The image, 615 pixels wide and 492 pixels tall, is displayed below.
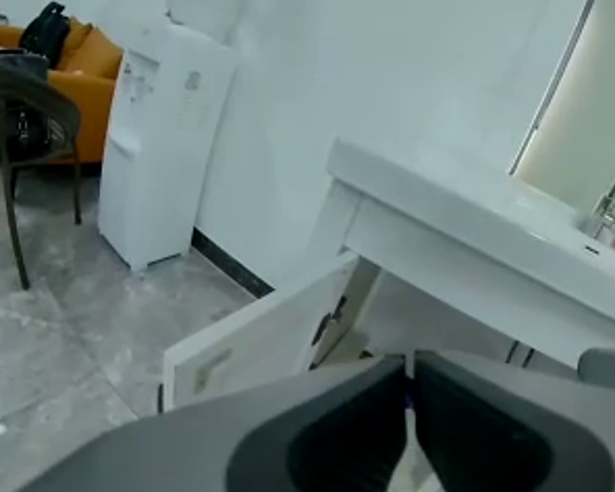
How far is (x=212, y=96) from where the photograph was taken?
3.591ft

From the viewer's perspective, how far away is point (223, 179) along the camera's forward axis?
1.270 metres

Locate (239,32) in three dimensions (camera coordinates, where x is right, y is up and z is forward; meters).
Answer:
(-0.306, 0.800, 1.080)

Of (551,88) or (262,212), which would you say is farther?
(262,212)

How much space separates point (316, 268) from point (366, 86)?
28.49 inches

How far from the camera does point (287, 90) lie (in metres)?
1.022

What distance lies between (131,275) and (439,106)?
1.243 meters

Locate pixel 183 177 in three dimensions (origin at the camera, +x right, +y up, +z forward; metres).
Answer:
(-0.478, 0.248, 1.211)

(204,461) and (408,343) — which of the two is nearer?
(204,461)

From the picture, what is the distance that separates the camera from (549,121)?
0.710 m

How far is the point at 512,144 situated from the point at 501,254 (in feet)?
1.931

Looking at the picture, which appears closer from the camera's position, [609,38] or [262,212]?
[609,38]

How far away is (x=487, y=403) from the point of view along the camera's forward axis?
67 millimetres

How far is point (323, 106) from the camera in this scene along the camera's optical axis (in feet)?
3.174

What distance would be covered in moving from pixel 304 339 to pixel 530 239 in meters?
0.339

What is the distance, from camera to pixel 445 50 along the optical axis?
0.722 metres

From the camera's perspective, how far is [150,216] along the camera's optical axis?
47.16 inches

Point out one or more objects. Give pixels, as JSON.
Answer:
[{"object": "water dispenser", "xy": [169, 144]}]
